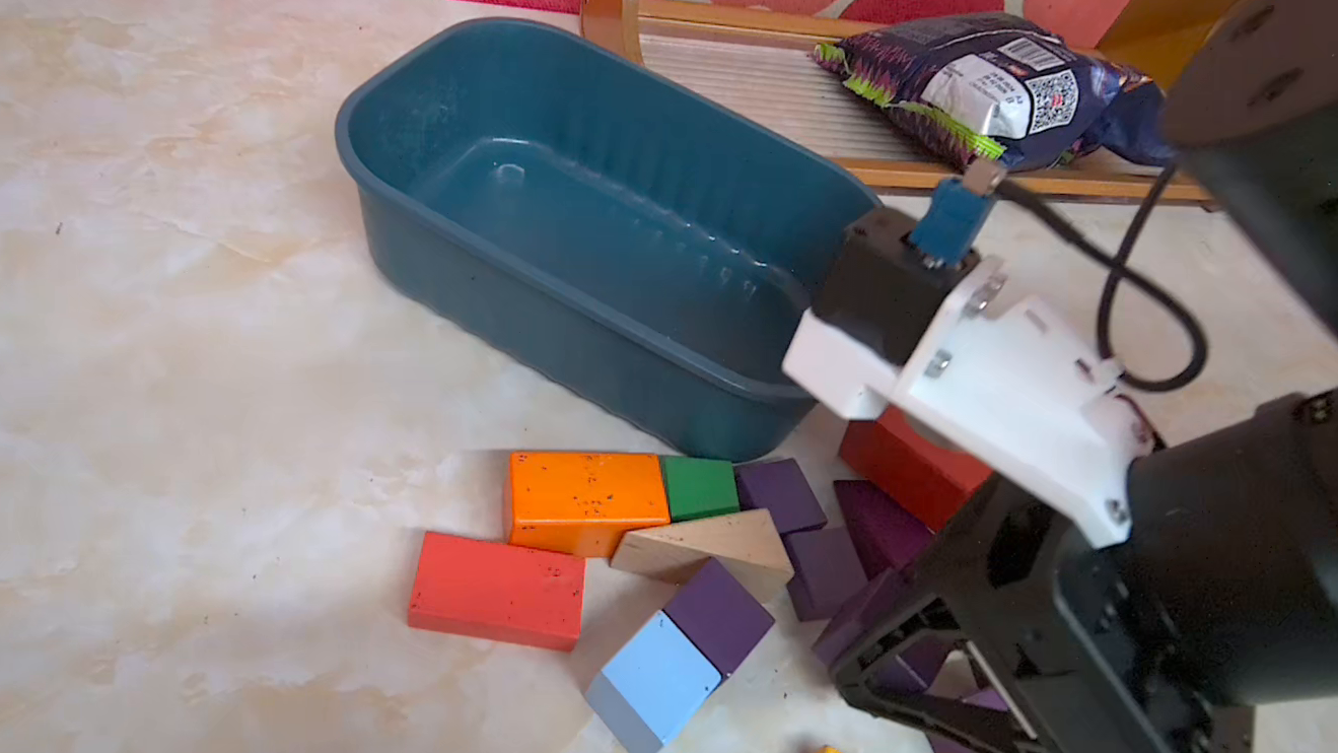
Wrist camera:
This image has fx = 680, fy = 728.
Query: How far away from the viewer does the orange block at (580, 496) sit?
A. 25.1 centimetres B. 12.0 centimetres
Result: A
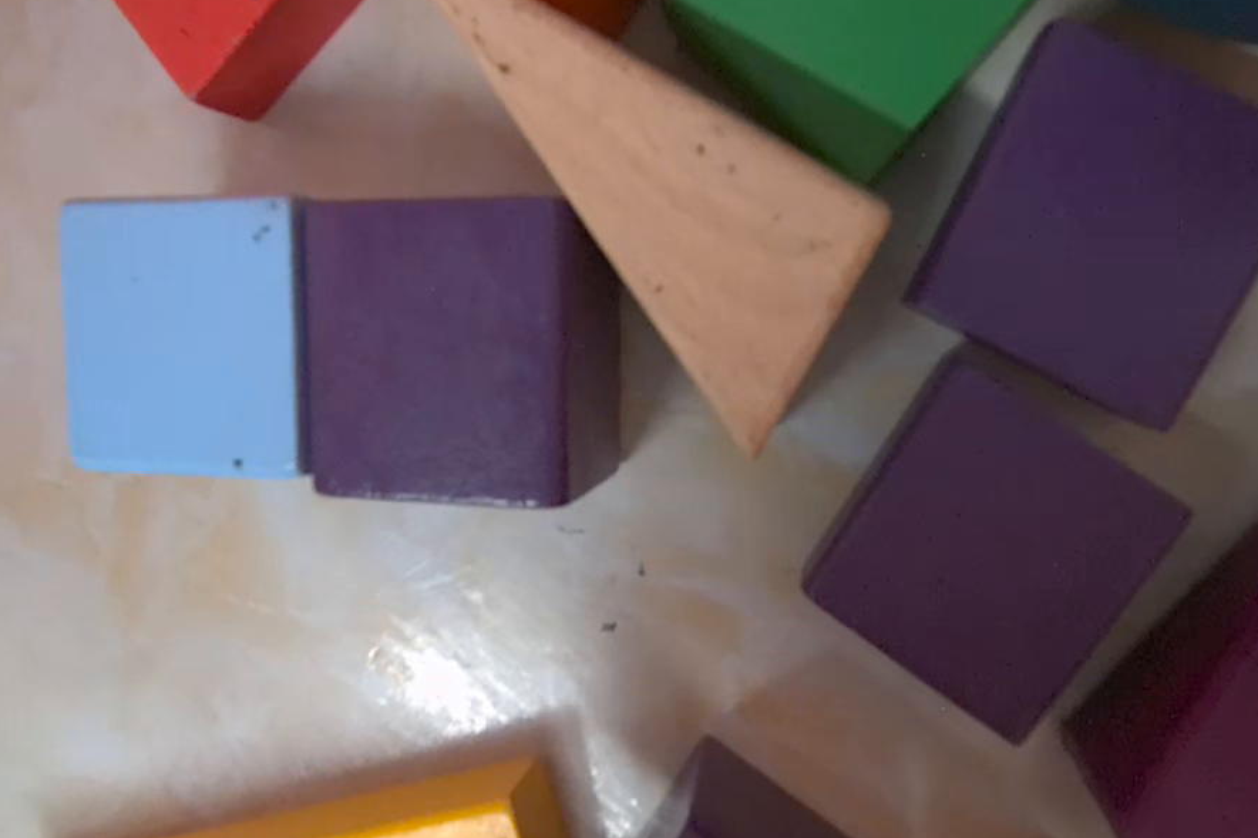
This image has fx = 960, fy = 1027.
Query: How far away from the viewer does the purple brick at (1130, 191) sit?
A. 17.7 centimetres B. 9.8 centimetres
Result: B
